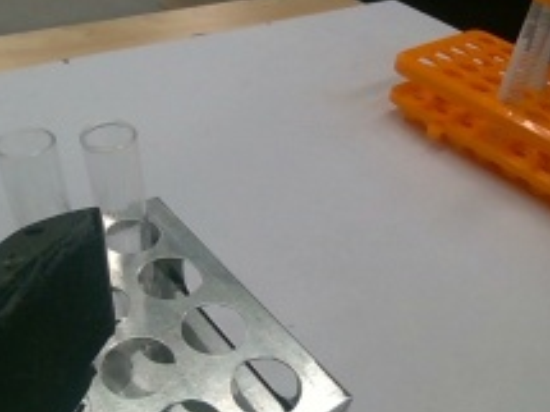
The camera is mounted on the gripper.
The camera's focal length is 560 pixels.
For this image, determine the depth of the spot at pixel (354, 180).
35.6cm

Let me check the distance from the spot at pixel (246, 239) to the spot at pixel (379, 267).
7.3cm

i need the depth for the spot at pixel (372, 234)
31.5cm

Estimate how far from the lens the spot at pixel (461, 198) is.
35.3cm

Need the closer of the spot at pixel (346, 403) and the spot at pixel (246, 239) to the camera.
the spot at pixel (346, 403)

